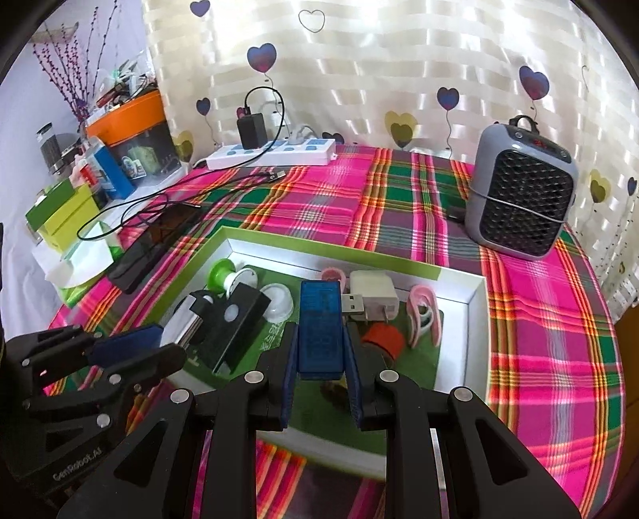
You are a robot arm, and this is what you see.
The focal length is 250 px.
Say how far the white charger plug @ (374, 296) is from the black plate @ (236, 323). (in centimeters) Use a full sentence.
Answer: The vector from the white charger plug @ (374, 296) to the black plate @ (236, 323) has a length of 9.2 centimetres.
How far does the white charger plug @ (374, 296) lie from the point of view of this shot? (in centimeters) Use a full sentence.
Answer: Relative to the camera, the white charger plug @ (374, 296) sits at a depth of 15.8 centimetres.
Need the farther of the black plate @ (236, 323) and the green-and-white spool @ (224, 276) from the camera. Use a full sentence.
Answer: Of the black plate @ (236, 323) and the green-and-white spool @ (224, 276), the one sitting further away is the green-and-white spool.
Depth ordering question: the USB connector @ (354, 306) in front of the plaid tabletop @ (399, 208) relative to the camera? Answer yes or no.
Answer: Yes
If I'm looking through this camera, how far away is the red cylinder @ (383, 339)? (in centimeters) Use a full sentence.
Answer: The range from the camera to the red cylinder @ (383, 339) is 13.8 centimetres.
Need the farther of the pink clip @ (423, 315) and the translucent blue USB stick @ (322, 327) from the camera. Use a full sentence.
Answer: Given the pink clip @ (423, 315) and the translucent blue USB stick @ (322, 327), the farther one from the lens is the pink clip.
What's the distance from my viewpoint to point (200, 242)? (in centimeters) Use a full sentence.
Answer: In this image, the depth of point (200, 242) is roughly 26.6 centimetres.
